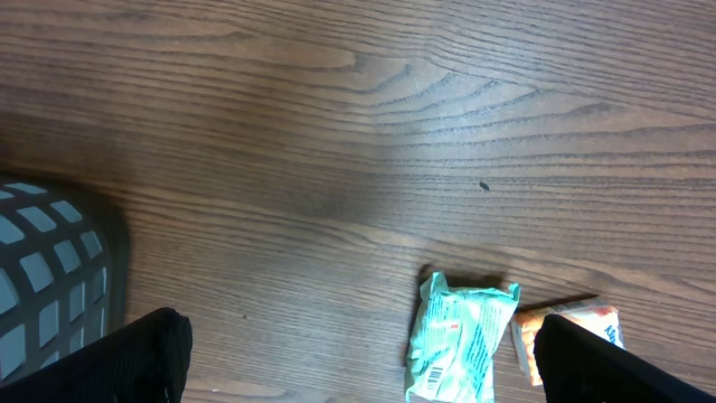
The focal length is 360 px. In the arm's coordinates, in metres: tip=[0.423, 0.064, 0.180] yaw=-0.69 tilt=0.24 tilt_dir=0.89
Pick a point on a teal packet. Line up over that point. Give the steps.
Teal packet: at (463, 314)
Going straight down, the gripper lands at: (358, 195)
Error right in the image ≈ 0.078 m
Error up in the image ≈ -0.083 m
Image right, in the arm's axes = (cos(yaw), sin(yaw)) = (cos(-0.69), sin(-0.69)) = (0.771, -0.637)
Image up, in the arm's axes = (-sin(yaw), cos(yaw)) = (0.637, 0.771)
Move = error right × image right + error up × image up = 0.078 × (0.771, -0.637) + (-0.083) × (0.637, 0.771) = (0.007, -0.114) m
Target = tip + move = (0.423, 0.064) + (0.007, -0.114) = (0.430, -0.050) m
Length of the move = √(0.007² + (-0.114)²) = 0.114 m
Lined up before moving (within 0.02 m)? 0.114 ≥ 0.02, so no
